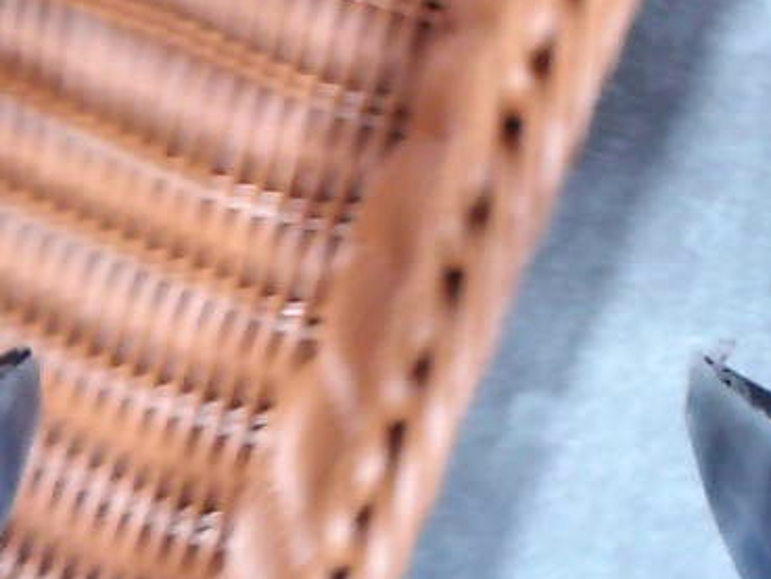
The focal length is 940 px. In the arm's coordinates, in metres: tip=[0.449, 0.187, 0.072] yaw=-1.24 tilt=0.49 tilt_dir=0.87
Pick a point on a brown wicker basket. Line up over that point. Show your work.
Brown wicker basket: at (161, 40)
Where the gripper would land: (386, 373)
Offset right in the picture ≈ -0.061 m
Offset up in the picture ≈ 0.060 m
Picture right, in the arm's axes = (cos(yaw), sin(yaw)) = (cos(-1.24), sin(-1.24)) = (0.325, -0.946)
Picture up, in the arm's axes = (-sin(yaw), cos(yaw)) = (0.946, 0.325)
Move = offset right · picture right + offset up · picture up = -0.061 · (0.325, -0.946) + 0.060 · (0.946, 0.325) = (0.037, 0.077) m
Target = tip + move = (0.449, 0.187) + (0.037, 0.077) = (0.486, 0.264) m
Length of the move = √(0.037² + 0.077²) = 0.085 m
Lined up to begin with (within 0.02 m)? 0.085 ≥ 0.02, so no
